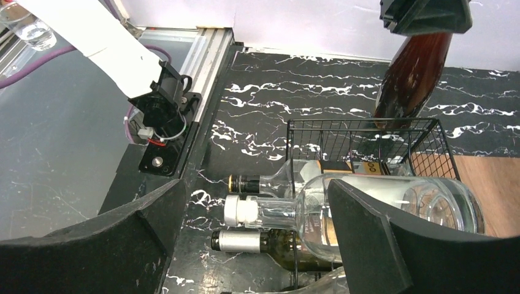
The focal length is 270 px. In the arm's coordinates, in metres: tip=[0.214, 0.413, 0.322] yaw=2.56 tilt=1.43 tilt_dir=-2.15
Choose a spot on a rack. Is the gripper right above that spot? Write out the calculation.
Rack: at (331, 140)
Where the gripper would land: (264, 265)
Error right in the image ≈ 0.131 m
Error up in the image ≈ 0.217 m
Image right, in the arm's axes = (cos(yaw), sin(yaw)) = (cos(2.56), sin(2.56)) = (-0.836, 0.549)
Image up, in the arm's axes = (-sin(yaw), cos(yaw)) = (-0.549, -0.836)
Move = error right · image right + error up · image up = 0.131 · (-0.836, 0.549) + 0.217 · (-0.549, -0.836) = (-0.229, -0.109) m
Target = tip + move = (0.214, 0.413) + (-0.229, -0.109) = (-0.015, 0.304) m
Distance to move = √((-0.229)² + (-0.109)²) = 0.254 m
Lined up (within 0.02 m)? 0.254 ≥ 0.02, so no
